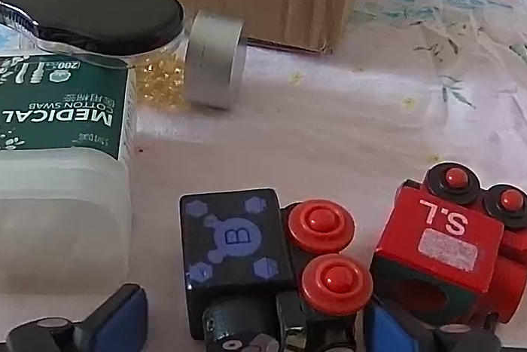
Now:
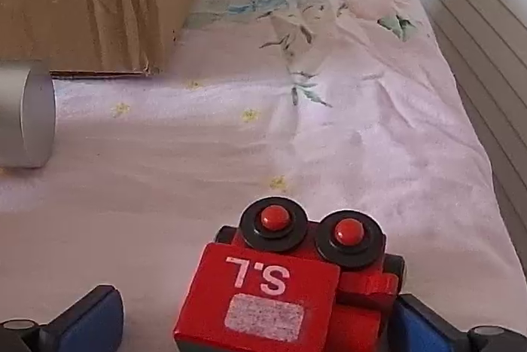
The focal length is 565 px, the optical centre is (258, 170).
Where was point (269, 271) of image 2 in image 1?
[452, 216]
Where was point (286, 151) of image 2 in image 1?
[439, 135]
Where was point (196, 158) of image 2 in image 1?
[365, 128]
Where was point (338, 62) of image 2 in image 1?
[479, 73]
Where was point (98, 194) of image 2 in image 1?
[281, 141]
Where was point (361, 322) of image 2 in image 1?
[514, 270]
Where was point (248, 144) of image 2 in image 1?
[407, 124]
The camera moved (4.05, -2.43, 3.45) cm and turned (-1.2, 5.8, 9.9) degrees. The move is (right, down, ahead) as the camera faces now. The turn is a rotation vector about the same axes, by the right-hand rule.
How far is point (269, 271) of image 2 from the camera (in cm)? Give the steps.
Same point in image 1: (452, 216)
Lens distortion: too large to triangulate
Depth by eye ≈ 13.9 cm
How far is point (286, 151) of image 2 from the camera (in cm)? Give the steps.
Same point in image 1: (439, 135)
Lens distortion: too large to triangulate
Depth by eye ≈ 20.9 cm
